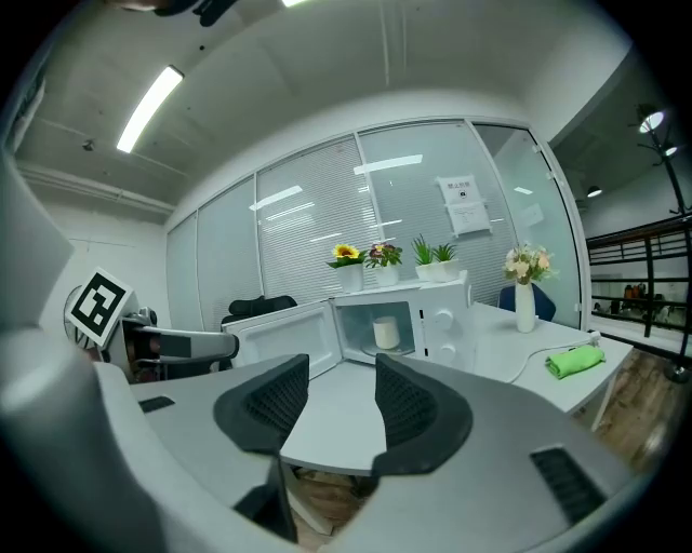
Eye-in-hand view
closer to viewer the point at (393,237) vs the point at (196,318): the point at (393,237)
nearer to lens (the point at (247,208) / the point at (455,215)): the point at (455,215)
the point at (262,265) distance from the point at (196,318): 1.34 meters
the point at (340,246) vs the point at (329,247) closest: the point at (340,246)
